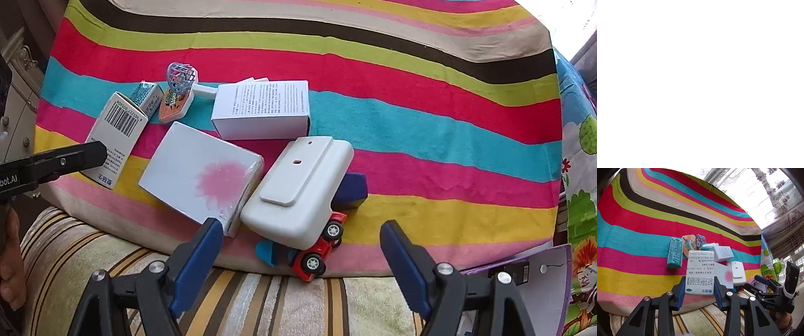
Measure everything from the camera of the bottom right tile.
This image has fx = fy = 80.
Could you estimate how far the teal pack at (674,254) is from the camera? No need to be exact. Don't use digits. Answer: sixteen centimetres
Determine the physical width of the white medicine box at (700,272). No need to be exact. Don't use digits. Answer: four centimetres
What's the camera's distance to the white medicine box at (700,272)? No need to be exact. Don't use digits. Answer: eleven centimetres
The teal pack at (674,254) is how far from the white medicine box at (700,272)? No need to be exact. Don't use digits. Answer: eight centimetres
